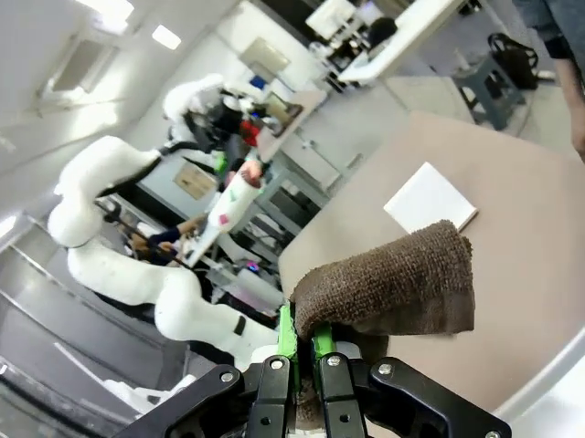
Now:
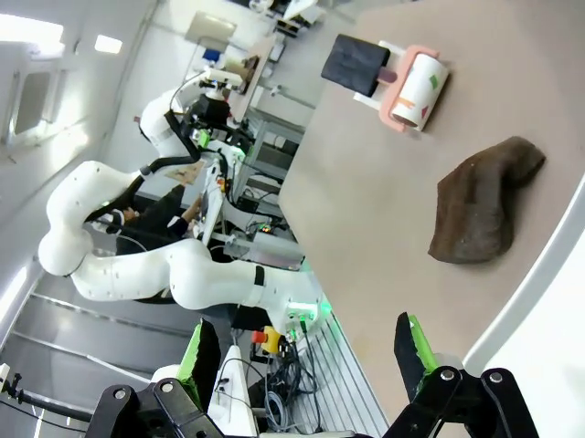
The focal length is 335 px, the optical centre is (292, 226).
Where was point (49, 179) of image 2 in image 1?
[66, 144]
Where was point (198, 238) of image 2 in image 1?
[187, 256]
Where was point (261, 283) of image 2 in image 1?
[240, 333]
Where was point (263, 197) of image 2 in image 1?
[261, 237]
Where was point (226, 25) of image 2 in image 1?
[281, 58]
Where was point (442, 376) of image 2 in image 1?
on the gripper
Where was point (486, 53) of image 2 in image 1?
[516, 206]
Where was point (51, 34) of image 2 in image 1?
[120, 9]
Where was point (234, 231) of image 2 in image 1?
[223, 260]
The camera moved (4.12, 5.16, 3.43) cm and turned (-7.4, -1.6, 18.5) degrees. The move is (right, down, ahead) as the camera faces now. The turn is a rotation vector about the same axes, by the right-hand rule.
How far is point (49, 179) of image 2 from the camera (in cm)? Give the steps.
Match in image 1: (66, 144)
Lens distortion: too large to triangulate
Estimated depth ≈ 298.1 cm
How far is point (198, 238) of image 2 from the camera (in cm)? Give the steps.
Match in image 1: (187, 256)
Lens distortion: small
With the camera's turn undone = (187, 256) rotated by (7.4, 1.6, -18.5) degrees = (206, 243)
Disparity in x = 206 - 198 = 8 px, too small to triangulate
Estimated depth ≈ 253.3 cm
